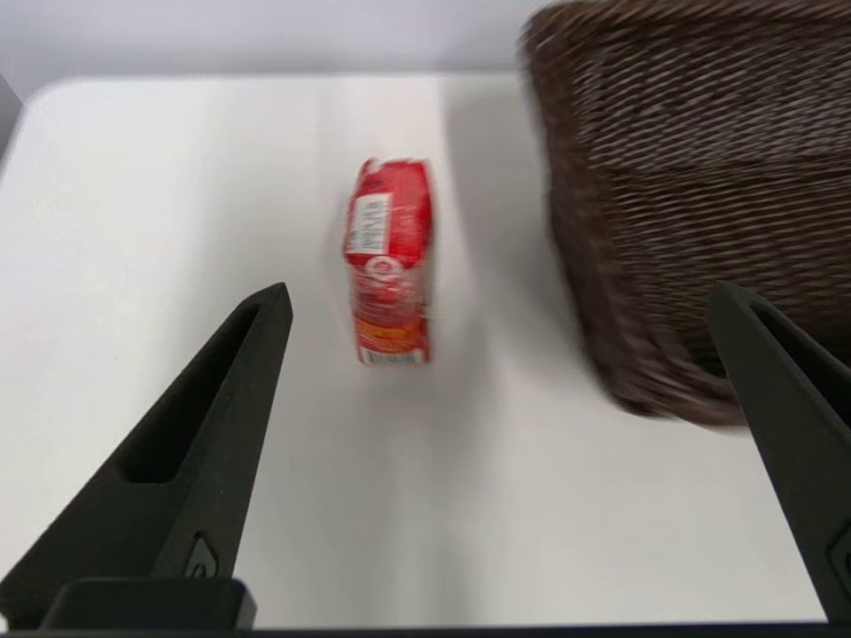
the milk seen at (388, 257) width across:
3.1 cm.
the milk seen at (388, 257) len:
8.8 cm.
